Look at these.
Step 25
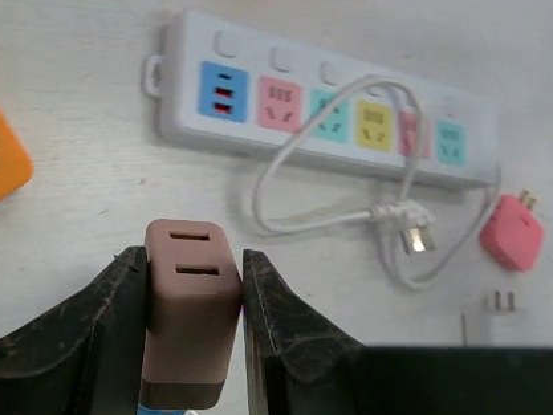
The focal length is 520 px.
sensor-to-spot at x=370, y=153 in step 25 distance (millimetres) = 389
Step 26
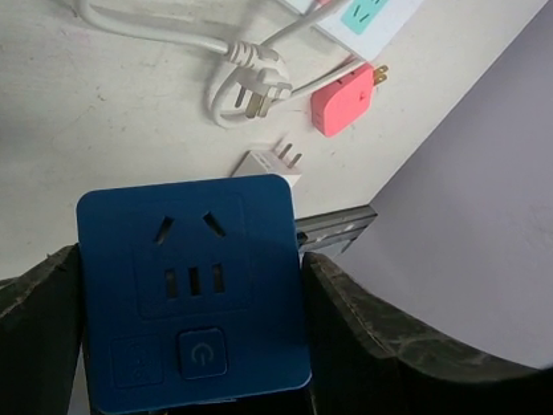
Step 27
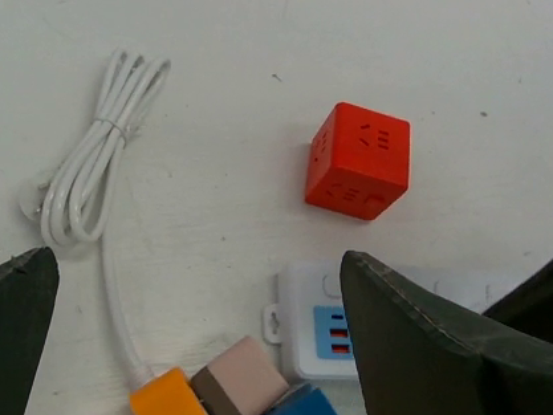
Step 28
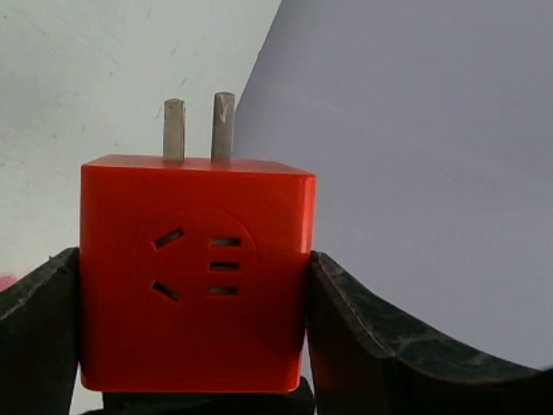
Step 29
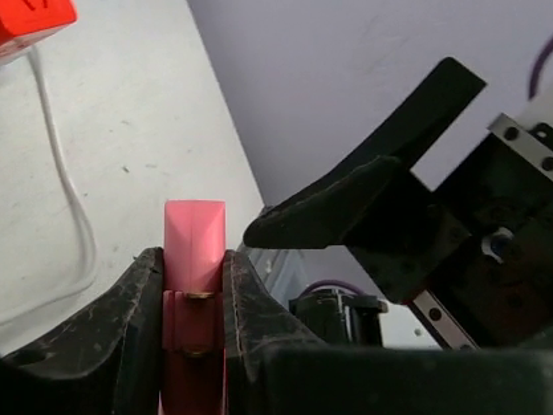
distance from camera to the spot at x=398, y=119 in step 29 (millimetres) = 238
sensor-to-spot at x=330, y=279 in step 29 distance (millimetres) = 824
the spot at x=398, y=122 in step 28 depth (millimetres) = 689
